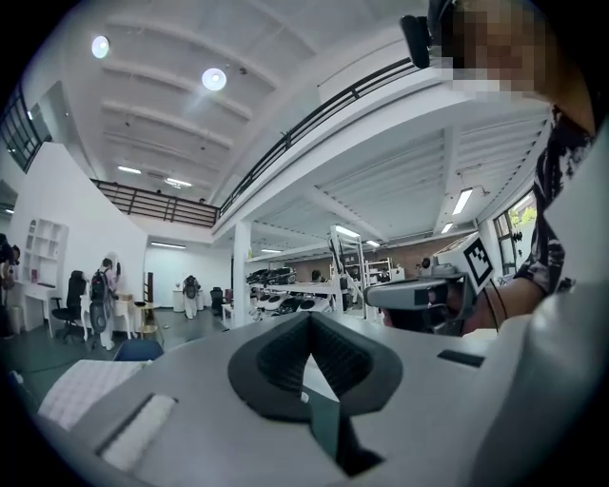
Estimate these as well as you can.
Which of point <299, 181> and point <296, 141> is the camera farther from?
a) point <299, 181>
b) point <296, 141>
b
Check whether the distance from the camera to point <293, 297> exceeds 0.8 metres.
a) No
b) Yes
b
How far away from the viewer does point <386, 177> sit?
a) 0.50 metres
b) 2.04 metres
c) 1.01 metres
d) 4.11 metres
b
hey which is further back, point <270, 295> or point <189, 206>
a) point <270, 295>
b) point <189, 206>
b
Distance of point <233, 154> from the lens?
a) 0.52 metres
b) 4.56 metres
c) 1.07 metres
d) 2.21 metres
b
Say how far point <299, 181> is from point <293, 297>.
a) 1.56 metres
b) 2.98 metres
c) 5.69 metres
a
